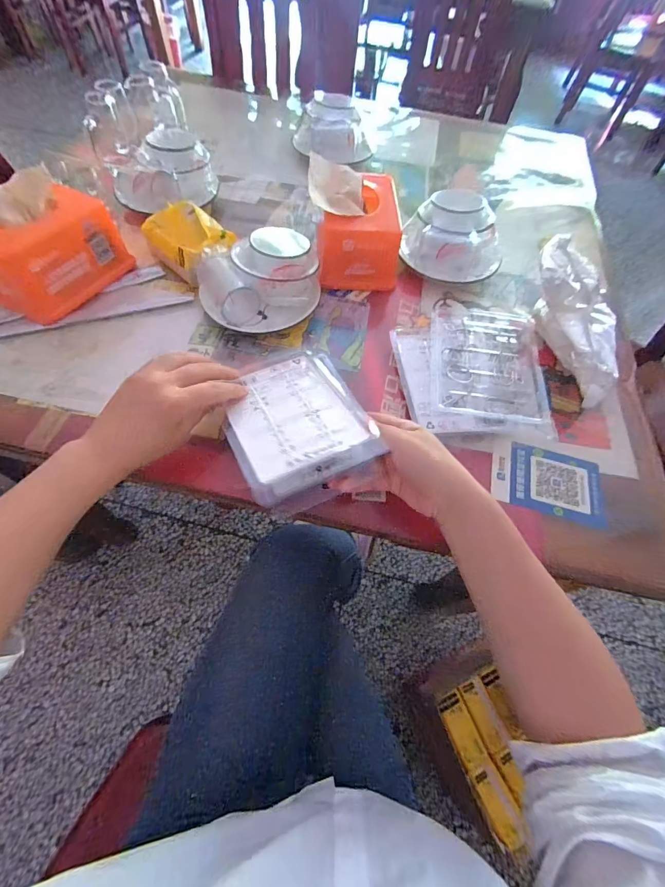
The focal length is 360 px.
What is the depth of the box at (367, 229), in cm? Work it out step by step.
Endpoints: (316, 154), (333, 290)
True size ≈ 19.7 cm
Size in the image = √((333 - 316)² + (290 - 154)²) = 137 px
Depth = focal length × true size / size in the image = 360 × 19.7 / 137 = 51.8 cm
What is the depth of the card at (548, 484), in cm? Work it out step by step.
Endpoints: (491, 467), (602, 497)
True size ≈ 12.8 cm
Size in the image = √((602 - 491)² + (497 - 467)²) = 115 px
Depth = focal length × true size / size in the image = 360 × 12.8 / 115 = 40.1 cm
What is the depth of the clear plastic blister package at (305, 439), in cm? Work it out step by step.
Endpoints: (234, 458), (353, 395)
True size ≈ 14.1 cm
Size in the image = √((353 - 234)² + (458 - 395)²) = 135 px
Depth = focal length × true size / size in the image = 360 × 14.1 / 135 = 37.6 cm
